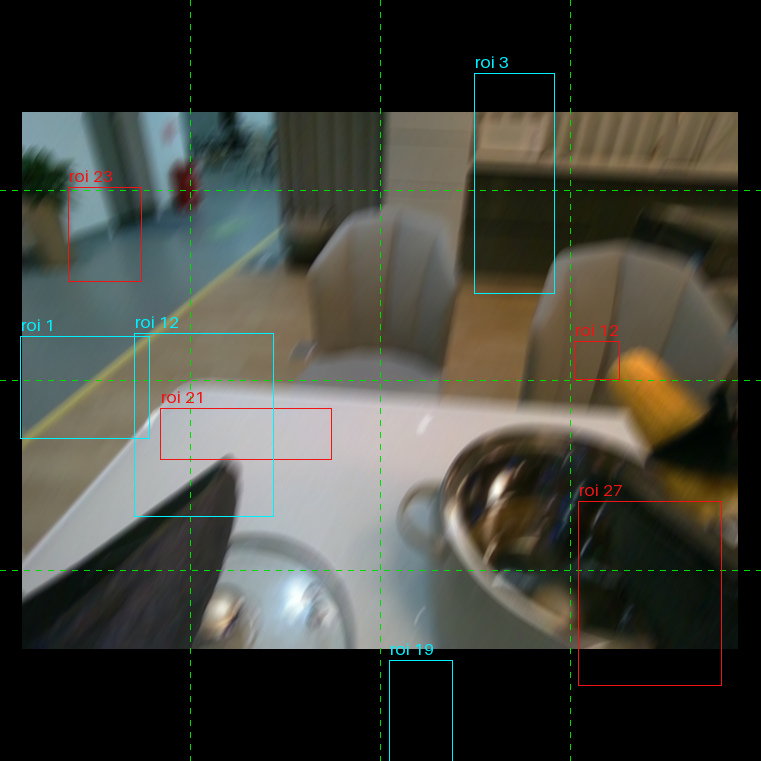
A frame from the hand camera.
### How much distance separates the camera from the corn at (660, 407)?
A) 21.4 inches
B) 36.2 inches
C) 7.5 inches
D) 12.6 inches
D)

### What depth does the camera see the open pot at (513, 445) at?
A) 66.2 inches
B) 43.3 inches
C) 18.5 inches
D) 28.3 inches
C)

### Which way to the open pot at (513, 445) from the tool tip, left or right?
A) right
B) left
A)

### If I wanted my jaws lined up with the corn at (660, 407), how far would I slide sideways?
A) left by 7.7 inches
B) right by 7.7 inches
B)

